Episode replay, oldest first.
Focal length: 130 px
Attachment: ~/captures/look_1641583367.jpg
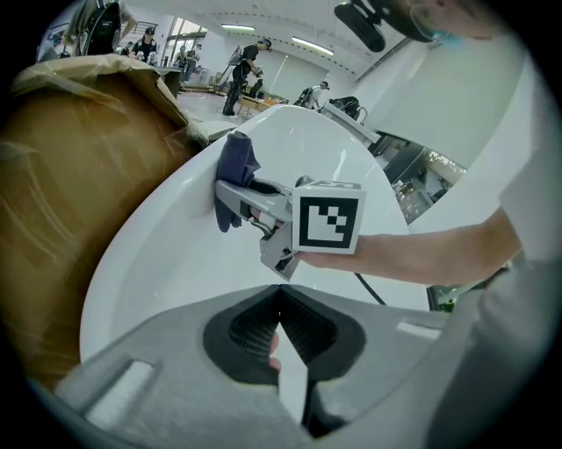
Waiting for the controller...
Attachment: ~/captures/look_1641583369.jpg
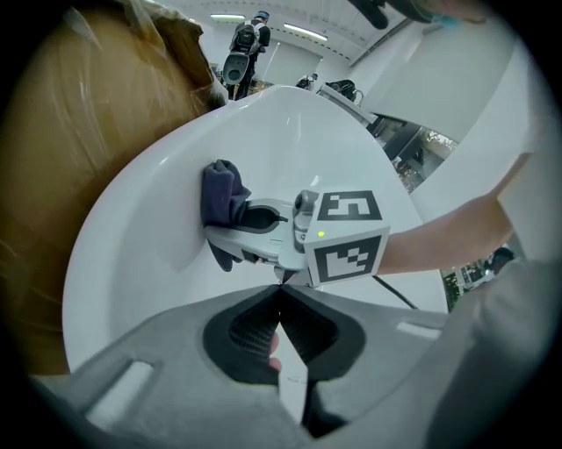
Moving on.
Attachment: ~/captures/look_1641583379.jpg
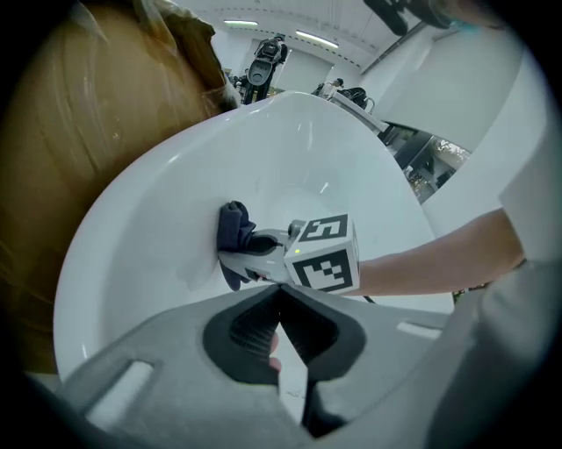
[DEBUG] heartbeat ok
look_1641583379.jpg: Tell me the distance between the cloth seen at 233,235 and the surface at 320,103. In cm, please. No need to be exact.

94

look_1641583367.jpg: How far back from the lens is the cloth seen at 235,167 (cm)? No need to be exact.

17

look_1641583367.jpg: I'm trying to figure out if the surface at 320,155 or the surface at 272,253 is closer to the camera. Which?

surface at 272,253

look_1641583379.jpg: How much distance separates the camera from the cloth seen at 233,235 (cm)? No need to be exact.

19

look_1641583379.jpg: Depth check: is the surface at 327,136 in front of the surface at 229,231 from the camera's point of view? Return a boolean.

False

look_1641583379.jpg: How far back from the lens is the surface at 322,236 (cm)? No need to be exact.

13

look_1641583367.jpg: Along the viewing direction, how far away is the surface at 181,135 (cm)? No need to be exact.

15

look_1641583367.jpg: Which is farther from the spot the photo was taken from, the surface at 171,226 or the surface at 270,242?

surface at 270,242

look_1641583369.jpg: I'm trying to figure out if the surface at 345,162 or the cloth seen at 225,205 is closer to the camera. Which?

cloth seen at 225,205

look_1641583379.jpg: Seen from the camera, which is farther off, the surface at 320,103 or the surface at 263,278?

surface at 320,103

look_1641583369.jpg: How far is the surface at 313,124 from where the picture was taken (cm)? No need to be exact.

72

